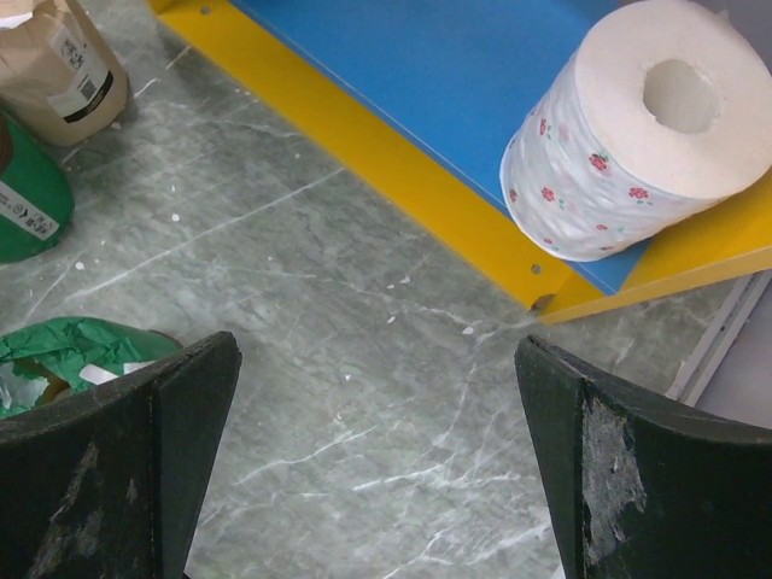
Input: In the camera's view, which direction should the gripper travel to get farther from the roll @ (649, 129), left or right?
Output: left
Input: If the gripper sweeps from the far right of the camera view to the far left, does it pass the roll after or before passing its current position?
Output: before
